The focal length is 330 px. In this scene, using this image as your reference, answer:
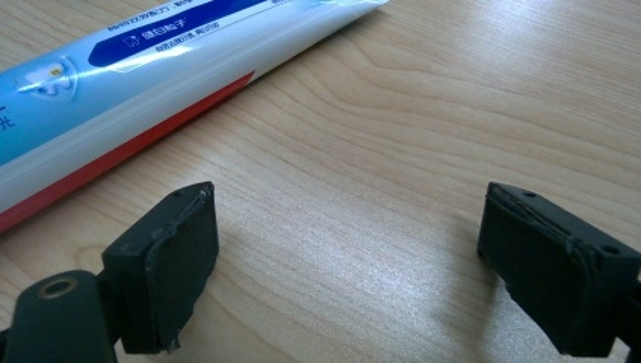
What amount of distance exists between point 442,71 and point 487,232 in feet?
0.27

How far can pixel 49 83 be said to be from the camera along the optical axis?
0.09 meters

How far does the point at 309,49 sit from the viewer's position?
146 mm

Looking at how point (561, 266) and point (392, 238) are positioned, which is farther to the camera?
point (392, 238)

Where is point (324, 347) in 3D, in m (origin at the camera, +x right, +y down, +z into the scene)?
(0.001, 0.046, 0.091)

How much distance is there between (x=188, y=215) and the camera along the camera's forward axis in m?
0.07

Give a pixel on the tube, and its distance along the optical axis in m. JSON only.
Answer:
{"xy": [136, 83], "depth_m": 0.101}

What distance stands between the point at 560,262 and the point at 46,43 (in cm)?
20.7

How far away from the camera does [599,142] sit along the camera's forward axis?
4.79 inches

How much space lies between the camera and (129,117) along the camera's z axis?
10.2 centimetres

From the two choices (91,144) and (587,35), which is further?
(587,35)

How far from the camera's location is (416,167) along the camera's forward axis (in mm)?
117

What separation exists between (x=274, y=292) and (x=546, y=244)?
0.230 ft

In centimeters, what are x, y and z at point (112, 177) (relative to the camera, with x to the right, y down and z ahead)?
(-7.3, -0.1, 11.6)

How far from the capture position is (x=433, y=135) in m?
0.12

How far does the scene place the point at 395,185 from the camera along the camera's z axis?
11.4 centimetres

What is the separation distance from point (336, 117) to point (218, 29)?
5.2 centimetres

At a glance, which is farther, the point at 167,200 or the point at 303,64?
the point at 303,64
